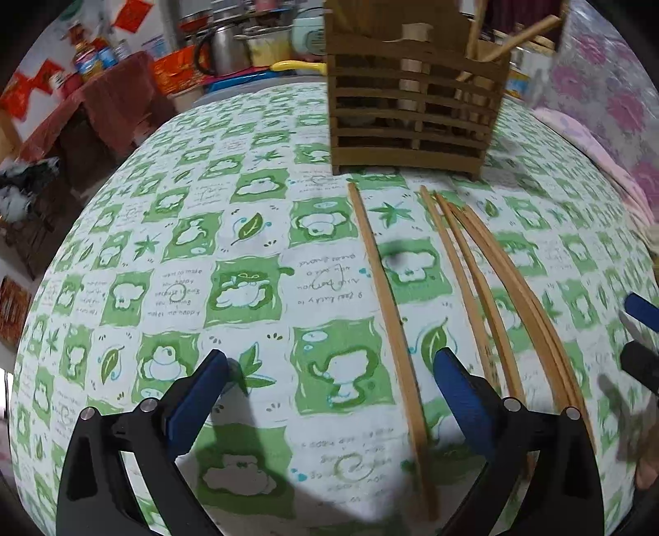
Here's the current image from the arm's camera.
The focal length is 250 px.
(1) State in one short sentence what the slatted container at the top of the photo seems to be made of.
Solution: It seems to be made of wood.
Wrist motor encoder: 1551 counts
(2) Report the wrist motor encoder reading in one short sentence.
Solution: The wrist motor encoder reads 1551 counts.
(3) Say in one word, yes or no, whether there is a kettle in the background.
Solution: Yes
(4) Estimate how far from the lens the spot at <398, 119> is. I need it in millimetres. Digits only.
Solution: 164
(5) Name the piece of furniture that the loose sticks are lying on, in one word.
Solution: Table
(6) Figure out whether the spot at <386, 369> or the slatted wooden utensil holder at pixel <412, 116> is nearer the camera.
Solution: spot at <386, 369>
